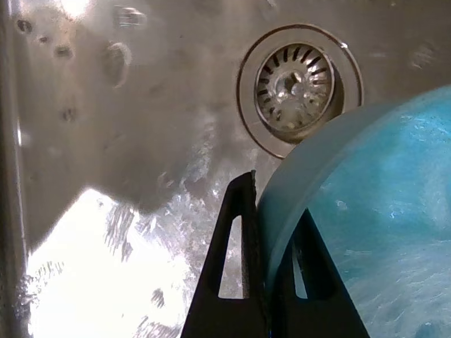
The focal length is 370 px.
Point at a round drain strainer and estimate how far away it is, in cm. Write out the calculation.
Position in the image: (294, 92)
Edge pixels: (266, 125), (321, 52)
Apparent size = sqrt((321 - 266)**2 + (125 - 52)**2) = 91 px
True size ~ 7.9 cm
Distance = focal length * true size / apparent size = 370 * 7.9 / 91 = 32.1 cm
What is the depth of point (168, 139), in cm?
29.6
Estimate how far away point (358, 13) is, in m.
0.318
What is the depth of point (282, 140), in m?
0.317
